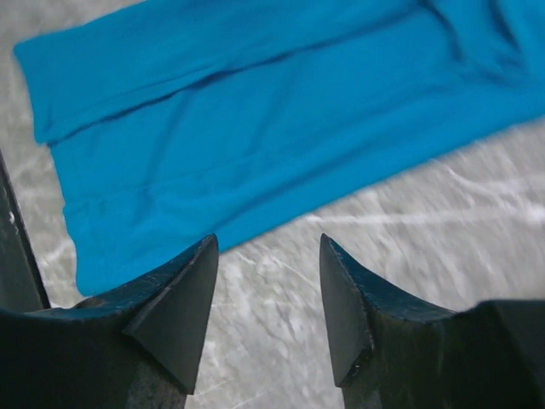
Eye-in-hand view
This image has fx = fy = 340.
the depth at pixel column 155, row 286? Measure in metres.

0.089 metres or so.

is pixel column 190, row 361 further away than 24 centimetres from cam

No.

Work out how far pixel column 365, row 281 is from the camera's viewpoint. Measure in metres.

The camera is 0.093 metres from pixel column 365, row 281.

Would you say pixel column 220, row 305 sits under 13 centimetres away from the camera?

No.

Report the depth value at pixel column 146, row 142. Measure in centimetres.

Its depth is about 31.1 centimetres.

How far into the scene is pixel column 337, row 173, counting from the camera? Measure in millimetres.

Around 291 millimetres.

